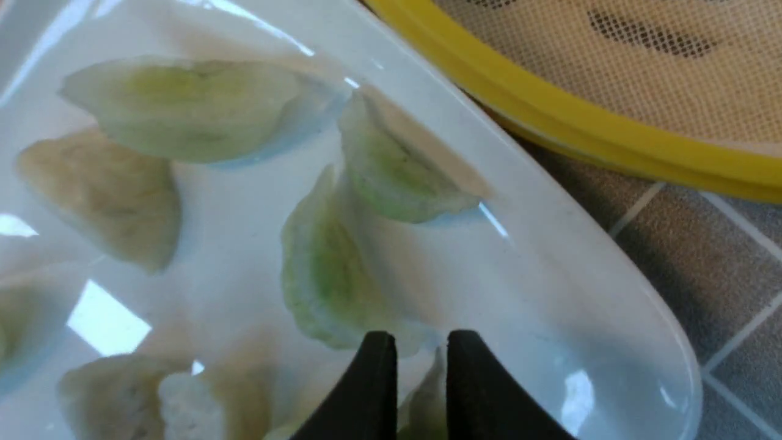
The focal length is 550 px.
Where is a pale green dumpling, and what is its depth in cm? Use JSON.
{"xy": [188, 110], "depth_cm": 17.1}
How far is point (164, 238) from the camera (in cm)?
18.3
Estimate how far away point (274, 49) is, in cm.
17.4
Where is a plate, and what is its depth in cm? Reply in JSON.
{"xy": [511, 271], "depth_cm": 16.9}
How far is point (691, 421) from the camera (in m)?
0.149
